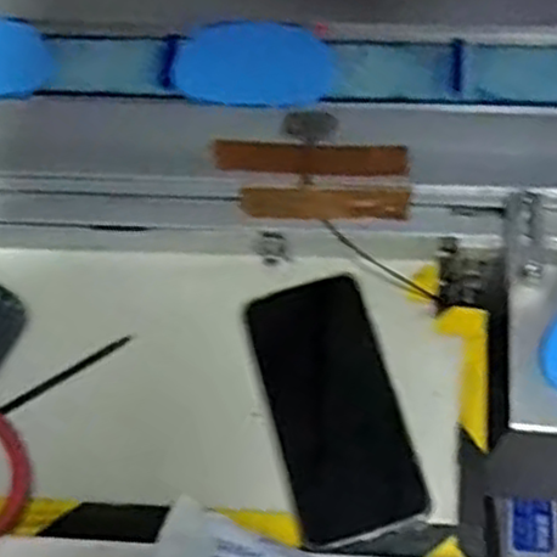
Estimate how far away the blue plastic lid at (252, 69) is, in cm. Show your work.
Endpoints: (170, 67), (335, 67)
Physical size ≈ 11.3 cm
Size in pixels = 335 − 170 = 165 px
Focal length ≈ 870 px
Distance = focal length × physical size / size in pixels = 870 × 11.3 / 165 = 59.6 cm
